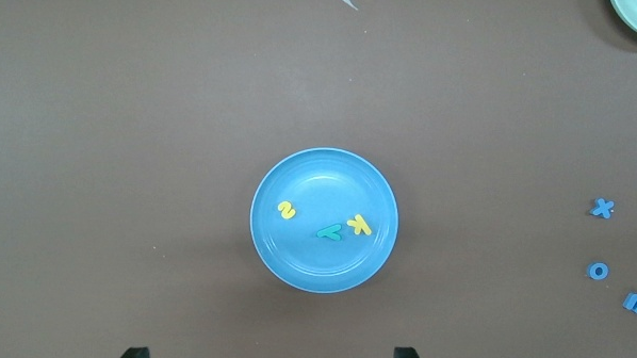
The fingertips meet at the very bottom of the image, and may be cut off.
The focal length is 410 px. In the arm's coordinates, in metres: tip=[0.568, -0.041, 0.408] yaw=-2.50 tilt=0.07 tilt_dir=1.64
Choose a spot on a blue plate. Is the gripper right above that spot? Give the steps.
Blue plate: at (323, 207)
Where the gripper would land: (303, 202)
Offset right in the picture: about 0.027 m
Offset up in the picture: about -0.008 m
Picture right, in the arm's axes = (cos(yaw), sin(yaw)) = (cos(-2.50), sin(-2.50)) = (-0.801, -0.598)
Picture up, in the arm's axes = (-sin(yaw), cos(yaw)) = (0.598, -0.801)
Move = offset right * picture right + offset up * picture up = 0.027 * (-0.801, -0.598) + (-0.008) * (0.598, -0.801) = (-0.026, -0.010) m
Goal = tip + move = (0.568, -0.041) + (-0.026, -0.010) = (0.542, -0.051) m
Length of the move = sqrt((-0.026)^2 + (-0.010)^2) = 0.028 m
Lined up (within 0.02 m)? 0.028 >= 0.02, so no
